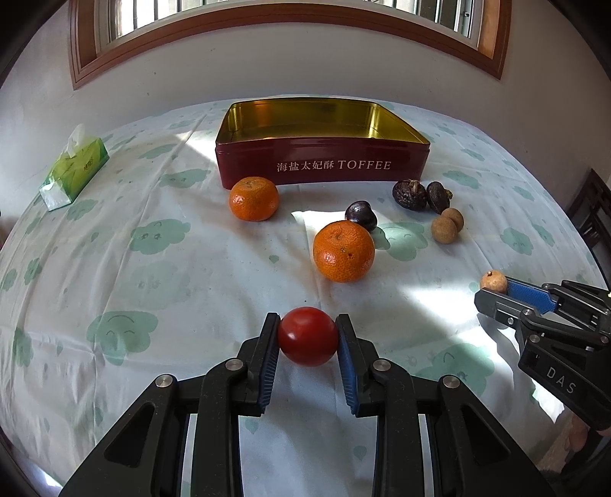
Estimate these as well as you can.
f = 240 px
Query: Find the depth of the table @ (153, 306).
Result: ~141 millimeters
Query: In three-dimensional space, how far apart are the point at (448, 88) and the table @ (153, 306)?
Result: ~934 millimeters
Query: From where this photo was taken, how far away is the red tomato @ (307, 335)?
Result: ~99 millimeters
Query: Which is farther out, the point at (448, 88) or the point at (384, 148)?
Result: The point at (448, 88)
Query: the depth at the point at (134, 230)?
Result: ~186 millimeters
